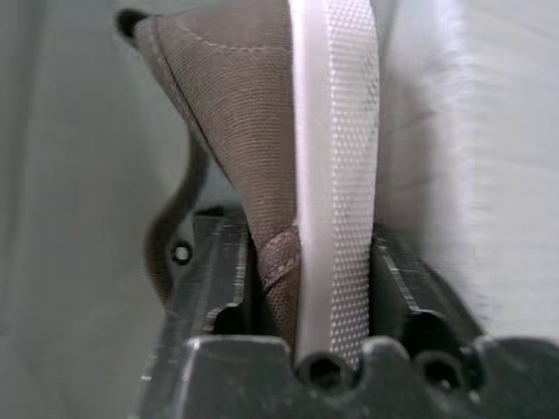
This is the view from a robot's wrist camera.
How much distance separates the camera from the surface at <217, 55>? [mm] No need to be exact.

85 millimetres.

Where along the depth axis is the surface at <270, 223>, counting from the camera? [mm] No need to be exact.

75 millimetres.

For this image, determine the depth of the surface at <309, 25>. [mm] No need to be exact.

75 millimetres.

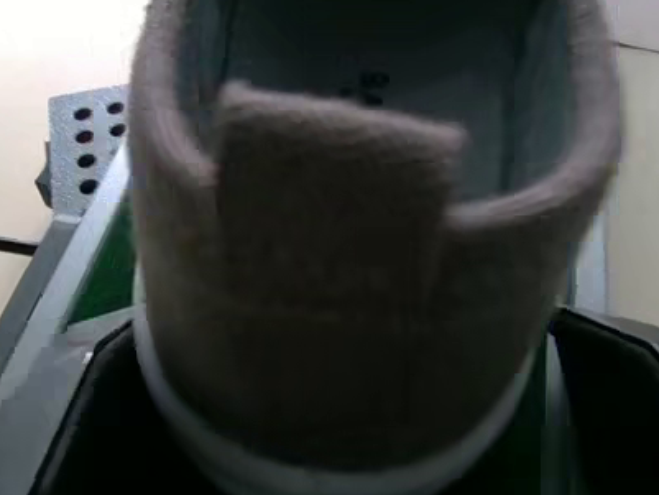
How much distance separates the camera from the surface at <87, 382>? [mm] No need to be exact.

69 millimetres.

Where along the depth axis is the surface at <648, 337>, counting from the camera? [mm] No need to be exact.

79 millimetres.

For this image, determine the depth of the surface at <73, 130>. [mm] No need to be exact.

184 millimetres.

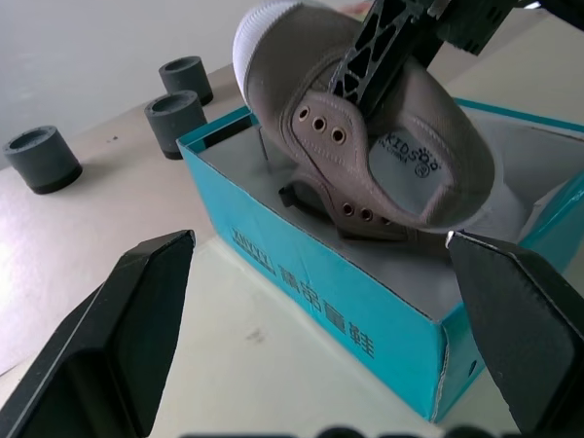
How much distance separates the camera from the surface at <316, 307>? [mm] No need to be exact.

191 millimetres.

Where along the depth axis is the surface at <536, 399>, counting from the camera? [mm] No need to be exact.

68 millimetres.

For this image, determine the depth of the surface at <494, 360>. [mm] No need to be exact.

80 millimetres.

